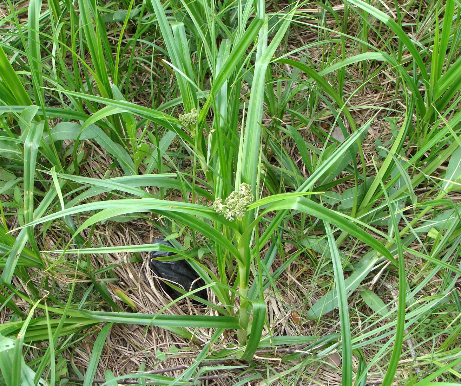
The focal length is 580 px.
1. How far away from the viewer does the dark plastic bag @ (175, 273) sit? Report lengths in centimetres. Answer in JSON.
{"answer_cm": 79.6}
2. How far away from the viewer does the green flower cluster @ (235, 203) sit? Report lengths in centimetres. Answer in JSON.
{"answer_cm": 59.1}
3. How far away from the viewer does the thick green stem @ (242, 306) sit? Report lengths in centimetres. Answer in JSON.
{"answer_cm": 69.2}
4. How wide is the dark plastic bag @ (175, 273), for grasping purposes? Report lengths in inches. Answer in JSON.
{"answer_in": 1.9}
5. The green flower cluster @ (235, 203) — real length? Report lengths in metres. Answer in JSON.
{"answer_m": 0.039}
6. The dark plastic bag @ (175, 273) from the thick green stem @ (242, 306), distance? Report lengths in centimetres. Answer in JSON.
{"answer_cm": 13.9}
